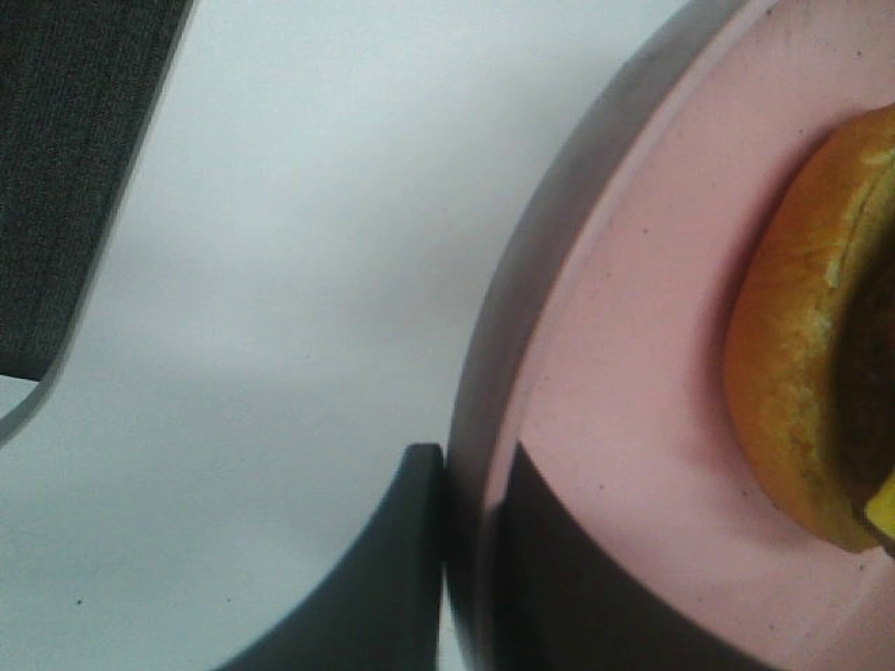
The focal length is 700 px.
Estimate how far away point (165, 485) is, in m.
0.212
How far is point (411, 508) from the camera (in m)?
0.092
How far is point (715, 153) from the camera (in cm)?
12.4
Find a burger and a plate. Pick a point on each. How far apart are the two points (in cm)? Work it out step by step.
Burger: at (800, 379), depth ~ 13.0 cm
Plate: at (629, 350), depth ~ 13.0 cm
Gap in the image plane ~ 3.2 cm
Depth gap = 13.0 - 13.0 = 0.0 cm
Straight-line distance = sqrt(gap in the image plane**2 + depth gap**2) = sqrt(3.2**2 + 0.0**2) = 3.2 cm
